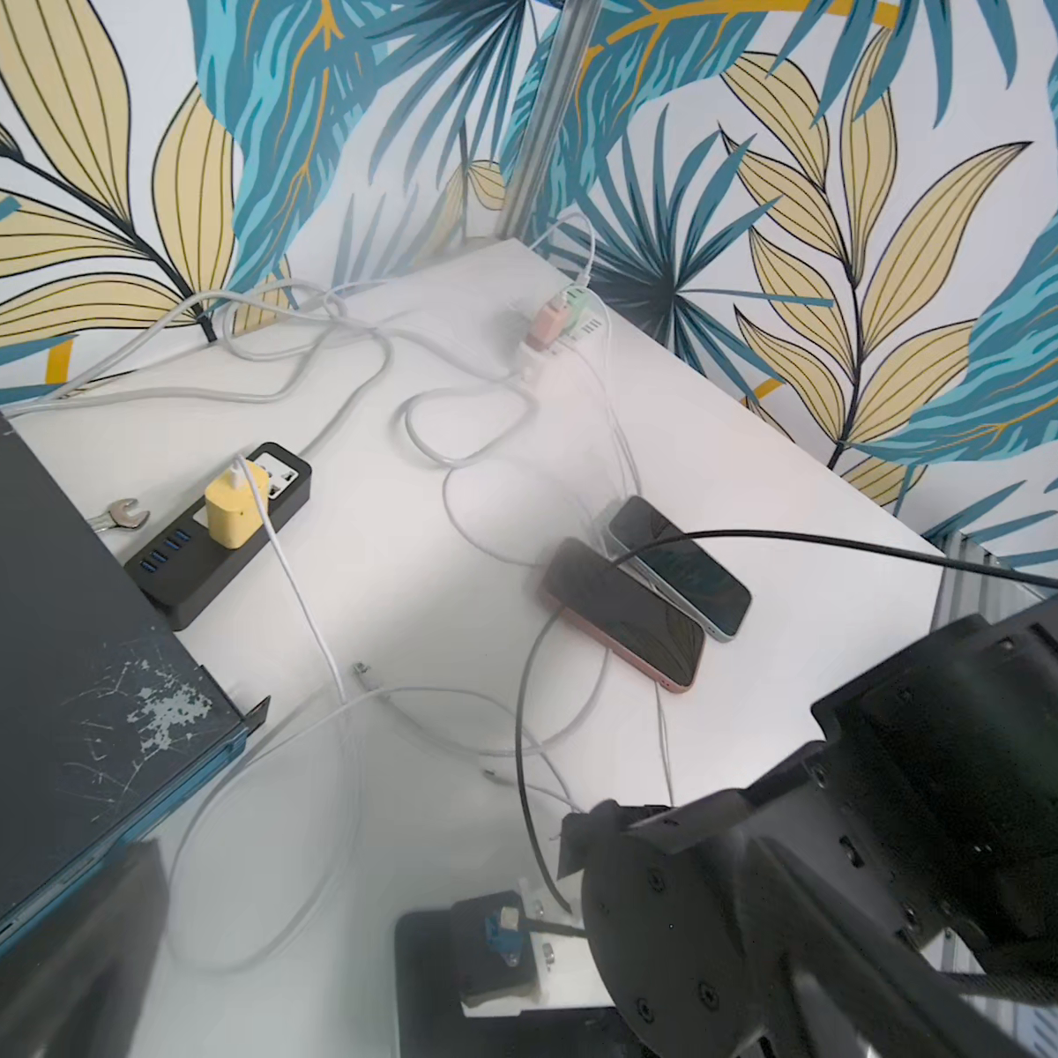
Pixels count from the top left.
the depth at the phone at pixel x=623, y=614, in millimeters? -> Measured from the camera, the phone at pixel x=623, y=614 is 514 millimeters away.
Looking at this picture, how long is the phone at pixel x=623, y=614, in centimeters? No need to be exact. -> The estimate for the length of the phone at pixel x=623, y=614 is 15 centimeters.
